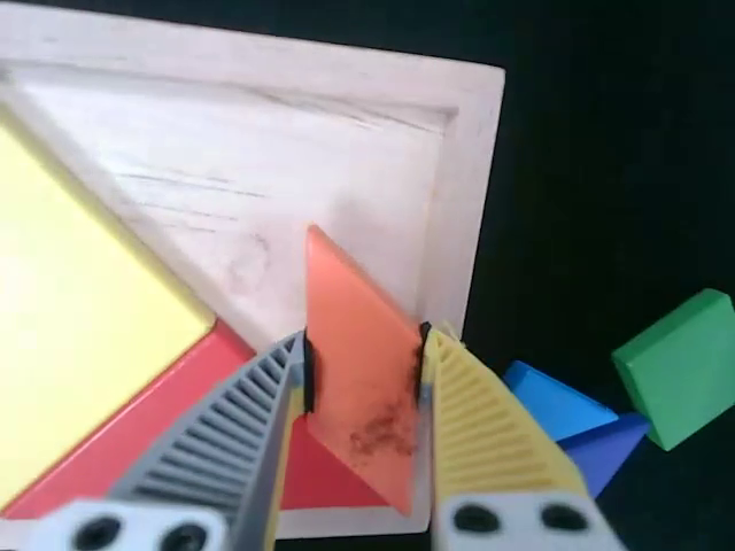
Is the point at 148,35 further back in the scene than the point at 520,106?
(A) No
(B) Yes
A
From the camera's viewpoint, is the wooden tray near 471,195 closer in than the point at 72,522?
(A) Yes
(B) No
B
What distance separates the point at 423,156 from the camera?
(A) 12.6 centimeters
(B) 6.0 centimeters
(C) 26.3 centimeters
A
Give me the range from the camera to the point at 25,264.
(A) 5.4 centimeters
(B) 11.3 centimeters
B
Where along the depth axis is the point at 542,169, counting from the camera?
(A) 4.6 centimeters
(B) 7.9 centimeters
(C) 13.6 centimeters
C
